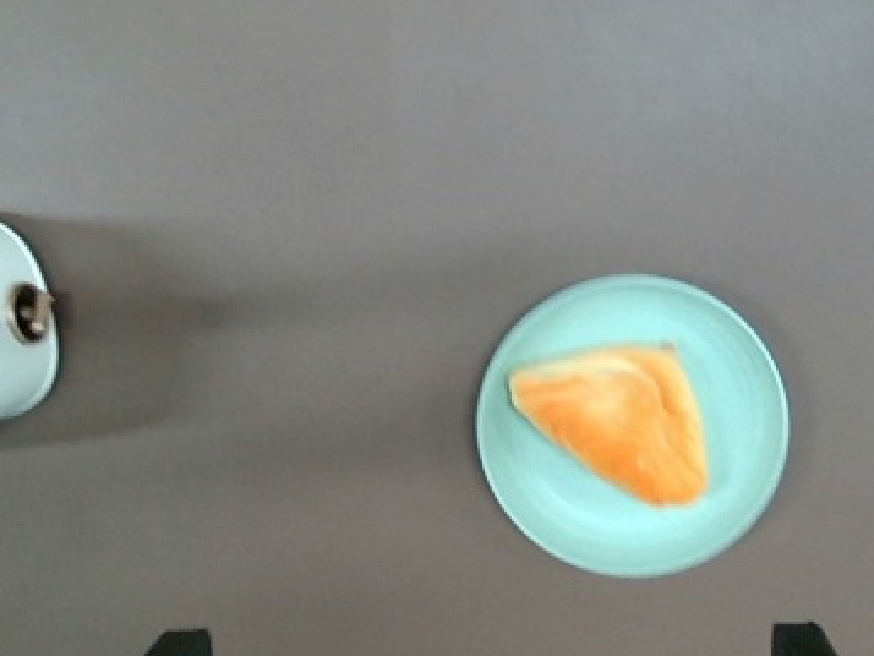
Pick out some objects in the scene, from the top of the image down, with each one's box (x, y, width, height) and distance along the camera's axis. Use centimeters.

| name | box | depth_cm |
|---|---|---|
| light green plate | [477, 274, 311, 304] | 62.8 |
| toast slice | [509, 345, 199, 162] | 59.2 |

